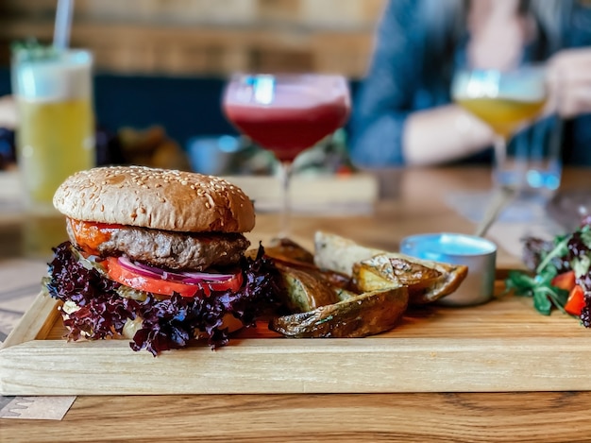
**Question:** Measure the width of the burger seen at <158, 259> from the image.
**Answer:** Best guess: 0.124 m.

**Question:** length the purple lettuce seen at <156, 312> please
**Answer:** Probably 0.123 m.

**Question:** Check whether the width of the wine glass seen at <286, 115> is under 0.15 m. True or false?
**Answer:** True

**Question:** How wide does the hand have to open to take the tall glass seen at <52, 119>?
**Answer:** 0.071 m or so.

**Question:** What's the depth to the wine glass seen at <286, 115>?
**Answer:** 0.914 m from the camera.

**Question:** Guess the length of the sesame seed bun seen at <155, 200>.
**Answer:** around 0.109 m

